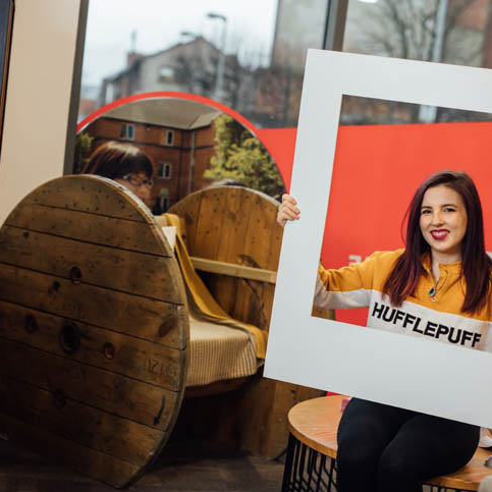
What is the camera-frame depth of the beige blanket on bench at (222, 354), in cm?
289.3
